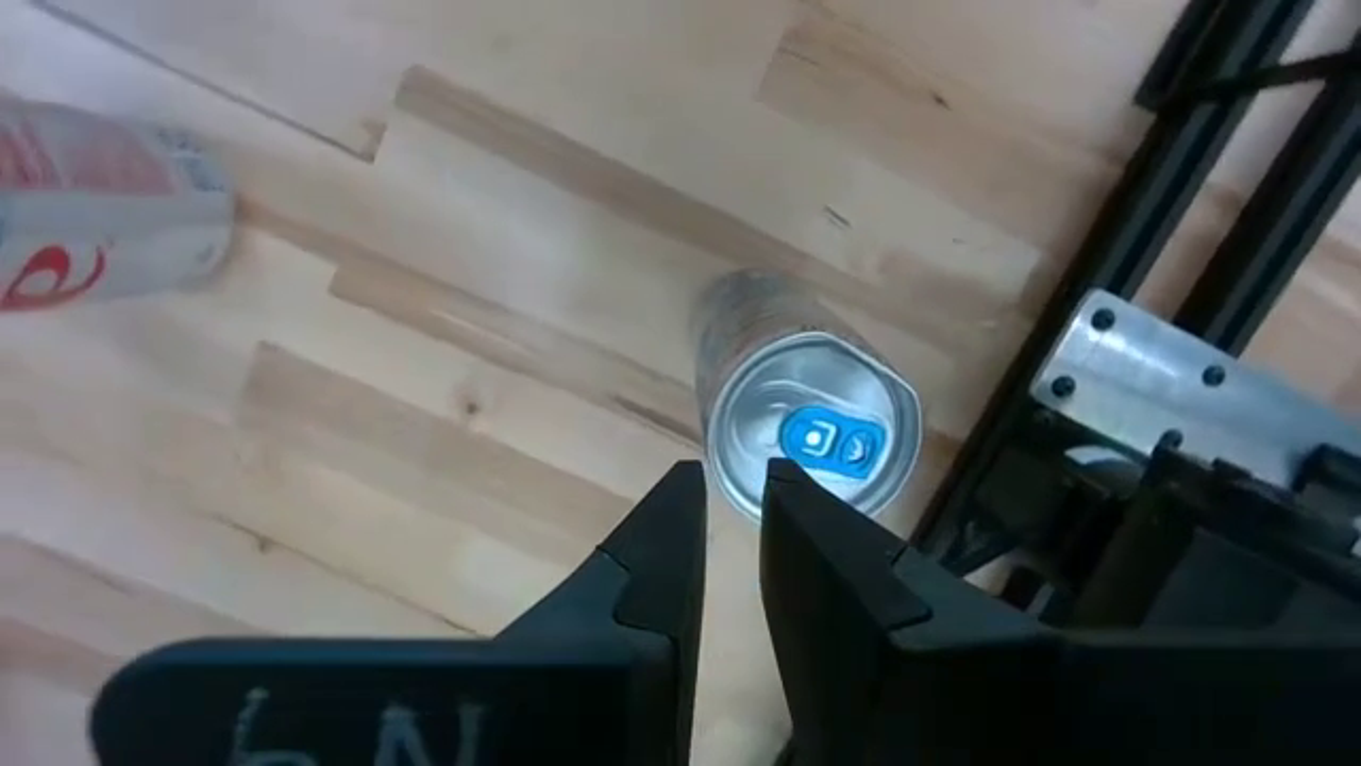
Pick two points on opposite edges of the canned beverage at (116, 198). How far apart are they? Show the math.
Actual size ~ 5.8 cm
Opposite edges: (116, 122), (116, 296)
Apparent size = 296 - 122 = 174 px
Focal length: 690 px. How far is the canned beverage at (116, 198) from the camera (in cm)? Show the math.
Distance = focal length * actual size / apparent size = 690 * 5.8 / 174 = 23.0 cm
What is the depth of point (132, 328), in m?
0.293
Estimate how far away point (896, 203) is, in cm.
28.9
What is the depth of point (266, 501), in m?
0.313
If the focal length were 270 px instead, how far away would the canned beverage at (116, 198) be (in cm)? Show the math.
Distance = focal length * actual size / apparent size = 270 * 5.8 / 174 = 9.0 cm
